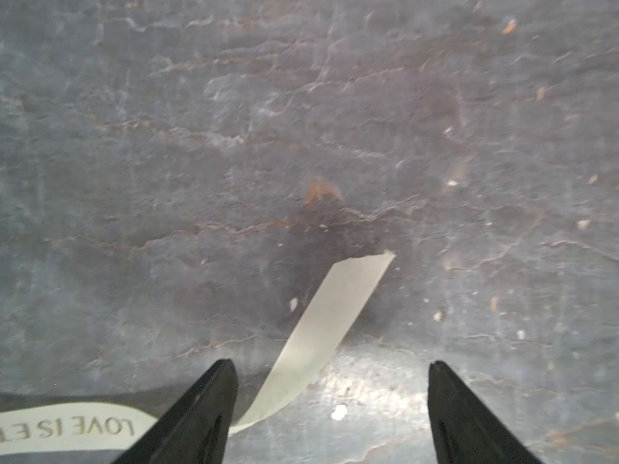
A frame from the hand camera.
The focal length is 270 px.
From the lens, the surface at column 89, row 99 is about 6.1 in away.
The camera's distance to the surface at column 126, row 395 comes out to 6.0 in.
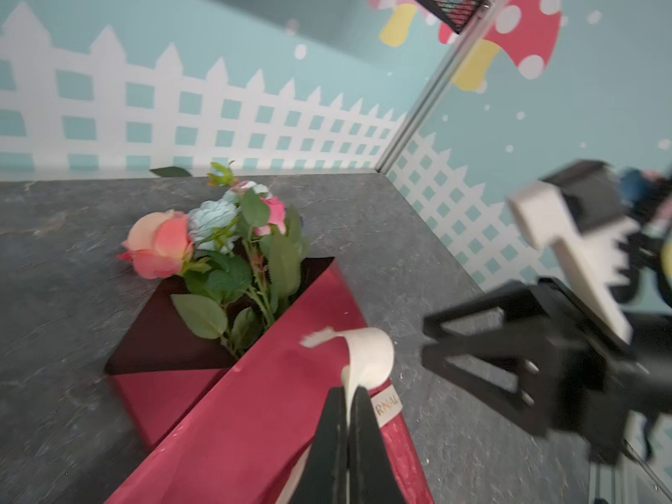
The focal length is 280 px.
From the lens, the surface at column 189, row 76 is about 15.0 in away.
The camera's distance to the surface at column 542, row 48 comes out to 21.1 in.
